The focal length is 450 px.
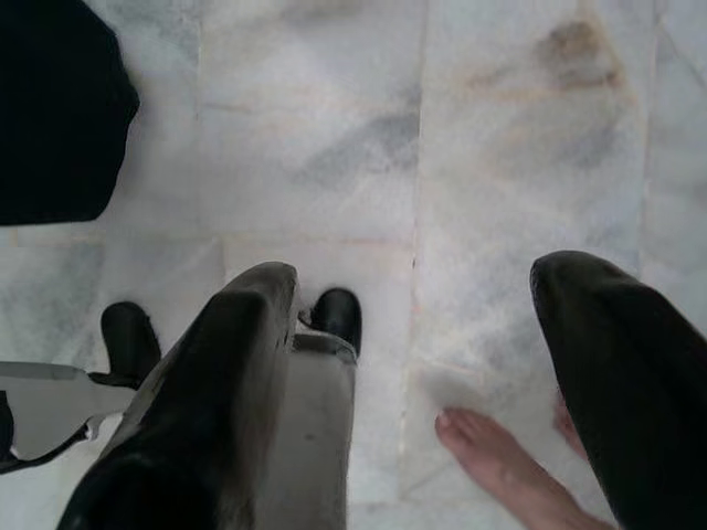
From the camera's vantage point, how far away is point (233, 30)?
61.5 centimetres

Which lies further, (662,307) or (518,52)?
(518,52)

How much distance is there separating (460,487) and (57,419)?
53.9cm

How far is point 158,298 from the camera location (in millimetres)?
641

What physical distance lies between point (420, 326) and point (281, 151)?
32.1 centimetres

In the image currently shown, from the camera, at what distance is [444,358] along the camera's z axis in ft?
2.159

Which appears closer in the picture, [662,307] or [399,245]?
[662,307]

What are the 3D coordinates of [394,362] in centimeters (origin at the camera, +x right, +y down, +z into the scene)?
(5.9, 15.0, 65.8)

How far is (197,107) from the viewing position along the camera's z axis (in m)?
0.626

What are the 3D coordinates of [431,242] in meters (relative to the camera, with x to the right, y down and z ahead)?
(0.111, -0.027, 0.645)

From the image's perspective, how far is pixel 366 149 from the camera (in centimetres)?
63.6

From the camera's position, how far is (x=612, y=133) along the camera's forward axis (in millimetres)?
640

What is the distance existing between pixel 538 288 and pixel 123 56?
69.6 cm

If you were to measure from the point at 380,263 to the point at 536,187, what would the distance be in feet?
0.821

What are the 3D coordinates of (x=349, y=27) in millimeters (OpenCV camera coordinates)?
(-7, -326, 617)

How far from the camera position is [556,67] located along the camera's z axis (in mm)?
632

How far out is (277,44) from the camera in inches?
24.34

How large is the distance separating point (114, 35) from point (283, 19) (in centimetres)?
23.0

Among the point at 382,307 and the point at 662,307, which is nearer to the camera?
the point at 662,307

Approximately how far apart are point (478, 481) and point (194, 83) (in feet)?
2.152

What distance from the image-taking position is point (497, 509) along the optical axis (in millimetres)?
671
